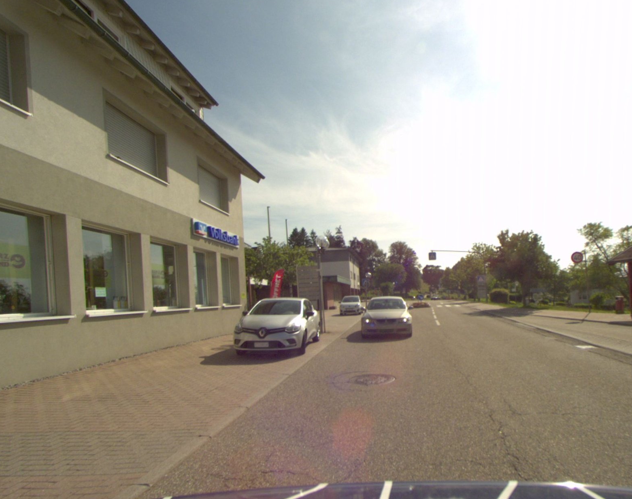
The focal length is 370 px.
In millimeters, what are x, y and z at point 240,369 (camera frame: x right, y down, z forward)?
(-1585, 2680, 8359)

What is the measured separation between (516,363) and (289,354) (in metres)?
5.16

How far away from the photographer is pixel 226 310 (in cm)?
1442

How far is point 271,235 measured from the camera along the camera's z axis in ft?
74.8

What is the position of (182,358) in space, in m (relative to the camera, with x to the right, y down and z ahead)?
(-3.25, 2.82, 9.94)

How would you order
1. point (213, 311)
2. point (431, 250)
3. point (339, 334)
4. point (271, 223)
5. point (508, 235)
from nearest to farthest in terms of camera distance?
point (213, 311)
point (339, 334)
point (271, 223)
point (508, 235)
point (431, 250)

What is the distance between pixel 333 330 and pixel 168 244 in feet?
26.2

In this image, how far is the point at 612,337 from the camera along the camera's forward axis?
911 centimetres

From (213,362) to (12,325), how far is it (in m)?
3.64

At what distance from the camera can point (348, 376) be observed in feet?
23.6

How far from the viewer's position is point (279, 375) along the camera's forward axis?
7.59 metres

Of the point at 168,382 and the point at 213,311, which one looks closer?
the point at 168,382

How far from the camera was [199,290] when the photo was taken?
14.1m

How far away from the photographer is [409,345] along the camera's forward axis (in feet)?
33.8

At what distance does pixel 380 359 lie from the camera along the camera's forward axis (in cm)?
896

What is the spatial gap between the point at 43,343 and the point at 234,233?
29.1ft

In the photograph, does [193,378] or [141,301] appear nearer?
[193,378]

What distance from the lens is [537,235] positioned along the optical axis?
80.4ft

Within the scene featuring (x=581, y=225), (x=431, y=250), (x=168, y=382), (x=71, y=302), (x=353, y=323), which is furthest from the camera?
(x=581, y=225)

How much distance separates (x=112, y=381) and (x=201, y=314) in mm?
5037

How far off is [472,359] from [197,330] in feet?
27.4

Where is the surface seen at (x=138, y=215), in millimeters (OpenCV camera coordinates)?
(-4216, -761, 10431)

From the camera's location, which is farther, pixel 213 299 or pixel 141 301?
pixel 213 299
